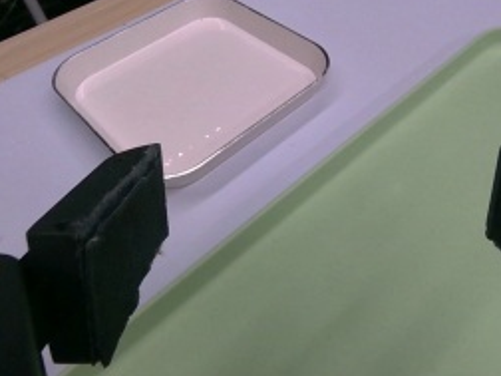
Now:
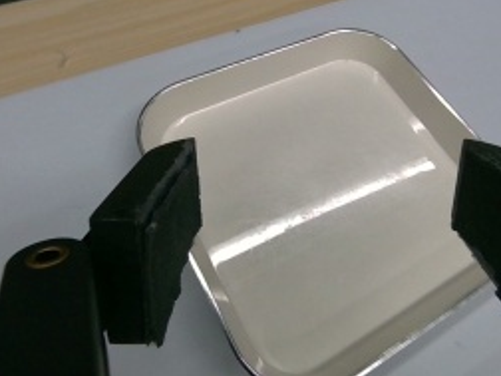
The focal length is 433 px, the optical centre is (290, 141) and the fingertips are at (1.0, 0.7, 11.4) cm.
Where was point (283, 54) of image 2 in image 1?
[151, 21]
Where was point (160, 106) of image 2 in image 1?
[67, 72]
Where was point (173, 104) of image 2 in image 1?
[78, 71]
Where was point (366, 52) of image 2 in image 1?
[215, 9]
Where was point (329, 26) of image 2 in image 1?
out of view
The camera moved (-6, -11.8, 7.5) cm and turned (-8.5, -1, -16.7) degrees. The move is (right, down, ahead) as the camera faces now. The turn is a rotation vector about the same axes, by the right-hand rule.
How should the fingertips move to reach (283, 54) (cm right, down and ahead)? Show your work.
In image 1: (151, 21)
Lens distortion: small
With the camera's turn undone = (151, 21) rotated by (8.5, 1, 16.7) degrees = (203, -87)
Shift in y = -87 - 54 = -141 px
Pixels from centre = -87 - 141 = -228 px
Depth = (focal length * move down - pixels from centre * move ahead) / shift = (433 * (-11.8) - (-228) * 7.5) / (-141) = (-5109.4 - (-1710)) / (-141) = -3399.4 / (-141) = 24.1 cm
Right of the camera = (x - centre x) * depth / focal length = (283 - 290) * 24.1 / 433 = -0.4 cm
Down from the camera = (y - centre y) * depth / focal length = (54 - 141) * 24.1 / 433 = -4.8 cm
Offset = (right, down, depth) - fingertips = (-0.4, -4.8, 24.1) - (1.0, 0.7, 11.4) = (-1.4, -5.5, 12.7) cm
Would closing now pinch that exact spot? no
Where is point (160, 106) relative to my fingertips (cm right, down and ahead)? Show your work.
In image 1: (67, 72)
Lens distortion: small
With the camera's turn undone = (67, 72) rotated by (8.5, 1, 16.7) degrees = (106, -58)
Shift in y = -58 - 106 = -164 px
Pixels from centre = -58 - 141 = -199 px
Depth = (focal length * move down - pixels from centre * move ahead) / shift = (433 * (-11.8) - (-199) * 7.5) / (-164) = (-5109.4 - (-1492.5)) / (-164) = -3616.9 / (-164) = 22.1 cm
Right of the camera = (x - centre x) * depth / focal length = (160 - 290) * 22.1 / 433 = -6.6 cm
Down from the camera = (y - centre y) * depth / focal length = (106 - 141) * 22.1 / 433 = -1.8 cm
Offset = (right, down, depth) - fingertips = (-6.6, -1.8, 22.1) - (1.0, 0.7, 11.4) = (-7.6, -2.5, 10.7) cm
Would closing now pinch that exact spot? no
